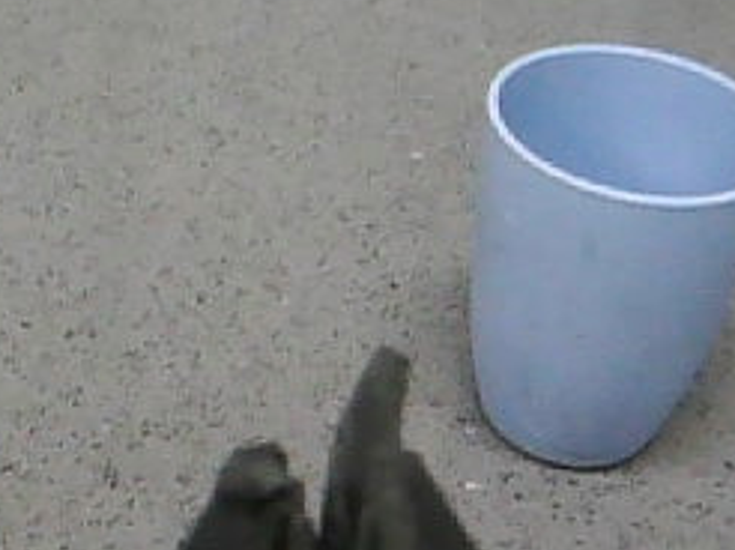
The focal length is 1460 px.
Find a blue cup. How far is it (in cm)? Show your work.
Pixel: (631, 165)
Edge pixels: (610, 465), (644, 48)
Size in the image = sqrt((644 - 610)**2 + (465 - 48)**2) = 418 px
True size ~ 11.9 cm
Depth = focal length * true size / size in the image = 1460 * 11.9 / 418 = 41.6 cm
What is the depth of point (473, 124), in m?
0.580
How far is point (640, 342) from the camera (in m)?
0.383
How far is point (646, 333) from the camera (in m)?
0.382
